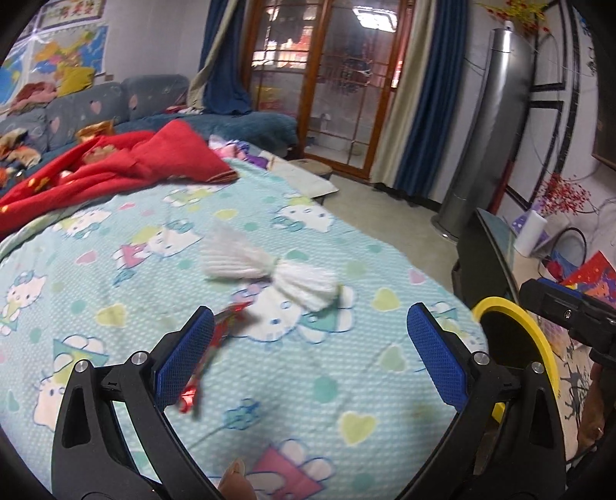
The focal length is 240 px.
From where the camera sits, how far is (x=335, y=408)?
146mm

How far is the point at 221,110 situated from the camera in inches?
73.75

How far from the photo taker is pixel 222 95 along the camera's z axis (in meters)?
1.941

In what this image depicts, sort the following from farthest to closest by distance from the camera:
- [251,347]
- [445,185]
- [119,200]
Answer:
[445,185], [119,200], [251,347]

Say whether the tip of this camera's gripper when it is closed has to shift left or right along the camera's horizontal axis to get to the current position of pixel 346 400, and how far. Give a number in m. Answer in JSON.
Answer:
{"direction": "right", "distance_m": 0.030}

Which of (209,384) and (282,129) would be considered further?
(282,129)

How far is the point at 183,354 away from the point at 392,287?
0.233m

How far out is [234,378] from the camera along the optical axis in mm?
154

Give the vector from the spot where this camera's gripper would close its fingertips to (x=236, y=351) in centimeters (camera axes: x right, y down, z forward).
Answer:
(-5.8, 5.2, 4.3)

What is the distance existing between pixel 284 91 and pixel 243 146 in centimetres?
187.3

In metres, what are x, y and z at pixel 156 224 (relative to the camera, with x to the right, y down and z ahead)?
(-0.214, -0.029, 0.286)

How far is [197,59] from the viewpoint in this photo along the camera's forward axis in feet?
6.679

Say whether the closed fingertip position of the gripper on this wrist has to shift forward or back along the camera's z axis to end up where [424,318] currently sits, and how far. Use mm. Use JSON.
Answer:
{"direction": "back", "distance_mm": 37}

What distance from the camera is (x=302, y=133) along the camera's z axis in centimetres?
229.4

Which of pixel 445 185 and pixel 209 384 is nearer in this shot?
pixel 209 384

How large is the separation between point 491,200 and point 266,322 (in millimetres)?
1970

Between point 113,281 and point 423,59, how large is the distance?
2.149 metres

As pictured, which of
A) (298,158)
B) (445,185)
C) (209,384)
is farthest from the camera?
(298,158)

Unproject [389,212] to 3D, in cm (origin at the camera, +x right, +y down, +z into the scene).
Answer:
(64.9, -25.9, 178.8)

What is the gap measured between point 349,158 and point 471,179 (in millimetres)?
1277

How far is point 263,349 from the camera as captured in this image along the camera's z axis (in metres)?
0.181

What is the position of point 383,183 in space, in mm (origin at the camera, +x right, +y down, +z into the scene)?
(706, -576, 2092)

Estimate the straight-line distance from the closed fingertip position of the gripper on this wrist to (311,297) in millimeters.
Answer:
92

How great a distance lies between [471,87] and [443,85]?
31.0cm

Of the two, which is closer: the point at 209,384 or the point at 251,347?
the point at 209,384

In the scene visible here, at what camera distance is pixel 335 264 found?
28.3 cm

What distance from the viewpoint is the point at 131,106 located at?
5.412 feet
